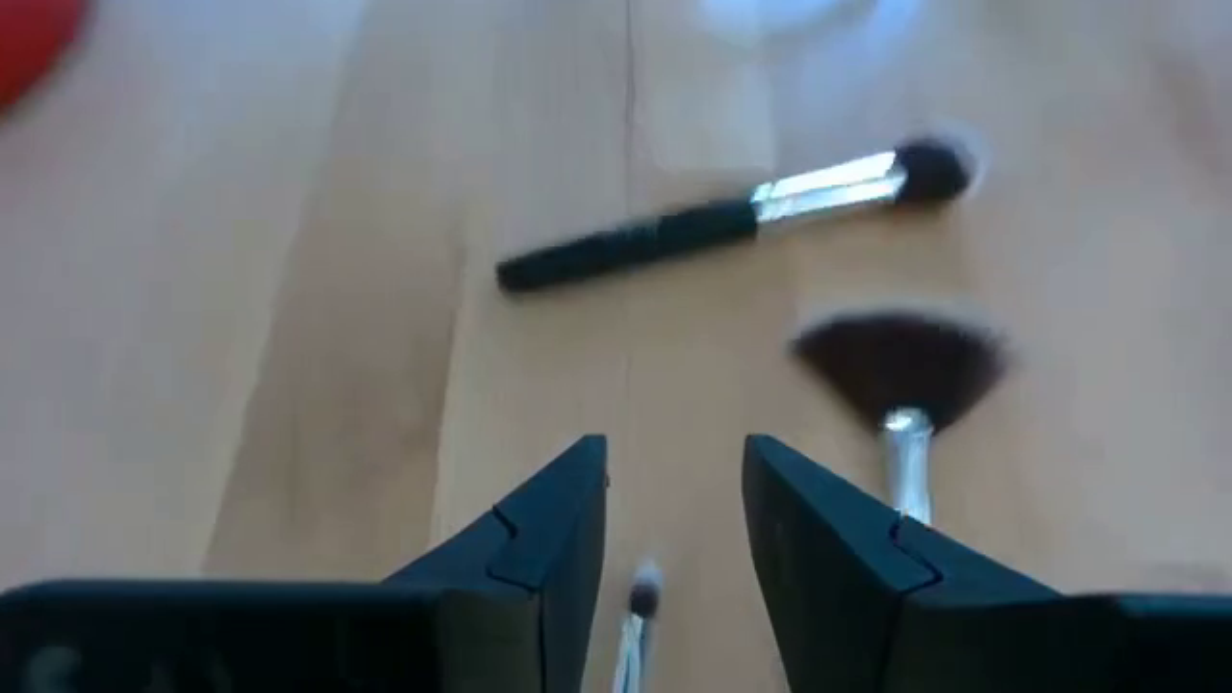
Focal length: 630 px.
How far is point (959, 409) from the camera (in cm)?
16.2
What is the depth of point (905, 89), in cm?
21.8
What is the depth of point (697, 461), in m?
0.153
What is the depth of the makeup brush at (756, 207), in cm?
19.0
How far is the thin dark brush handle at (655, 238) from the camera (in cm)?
18.0
